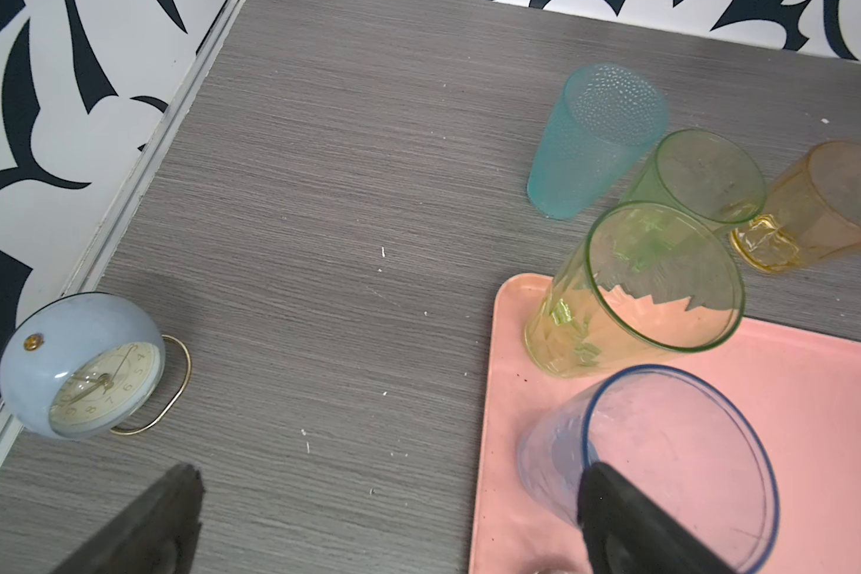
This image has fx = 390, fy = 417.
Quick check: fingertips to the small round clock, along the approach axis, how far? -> Approximately 13.2cm.
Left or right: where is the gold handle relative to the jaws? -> The answer is left.
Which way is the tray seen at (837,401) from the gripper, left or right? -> Right!
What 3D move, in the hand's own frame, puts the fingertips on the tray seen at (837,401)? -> Move the gripper 37.5cm to the right, 15.3cm down and 17.6cm forward.
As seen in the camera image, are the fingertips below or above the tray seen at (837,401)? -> The fingertips appear below the tray seen at (837,401) in the camera image.
